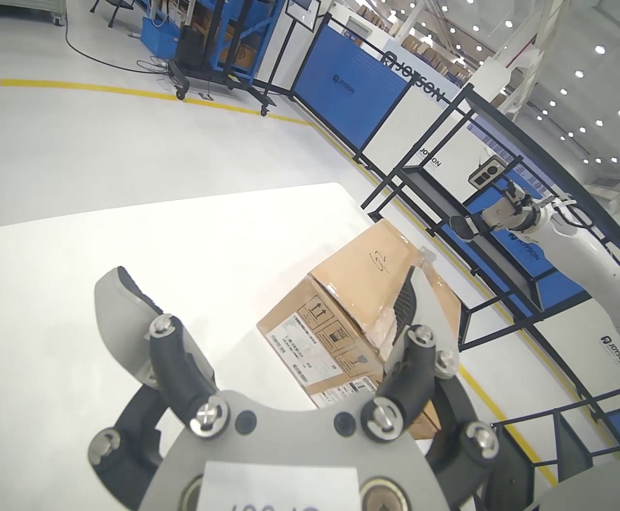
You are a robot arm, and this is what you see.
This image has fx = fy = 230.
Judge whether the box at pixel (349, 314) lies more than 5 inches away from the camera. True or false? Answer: True.
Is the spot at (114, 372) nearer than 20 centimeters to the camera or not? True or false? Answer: False.
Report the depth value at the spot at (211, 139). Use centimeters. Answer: 182.7
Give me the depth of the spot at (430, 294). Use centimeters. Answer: 10.4
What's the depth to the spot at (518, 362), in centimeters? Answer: 207.8
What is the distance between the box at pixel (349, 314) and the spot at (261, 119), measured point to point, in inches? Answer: 110.1
